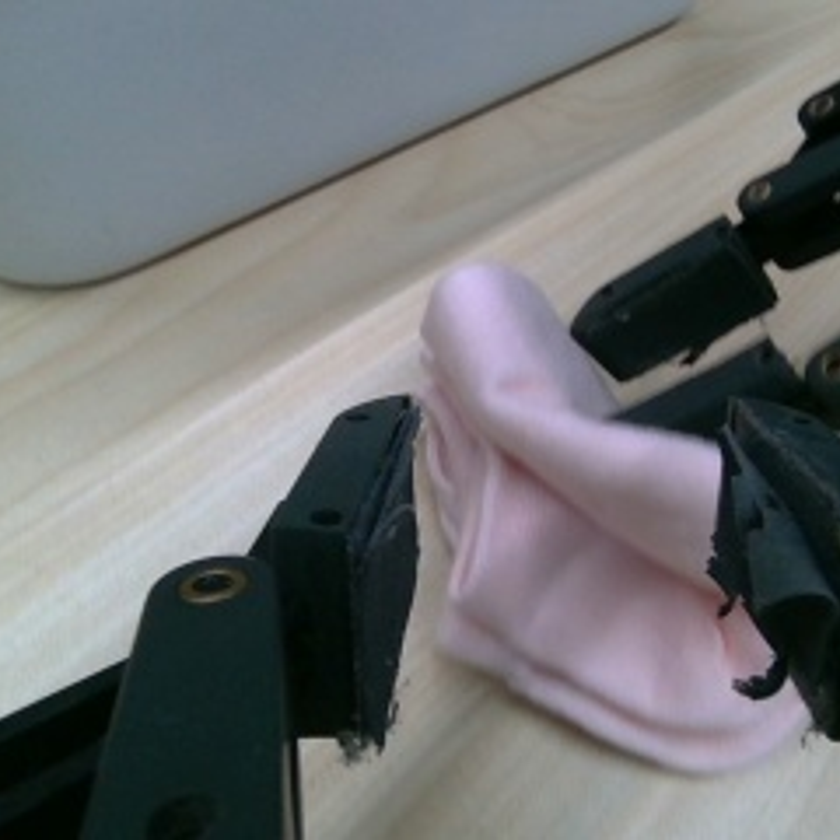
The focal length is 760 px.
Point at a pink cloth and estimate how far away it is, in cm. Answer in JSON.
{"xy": [568, 526], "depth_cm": 14.0}
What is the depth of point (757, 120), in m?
0.278
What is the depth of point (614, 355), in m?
0.162
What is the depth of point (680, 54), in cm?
29.6
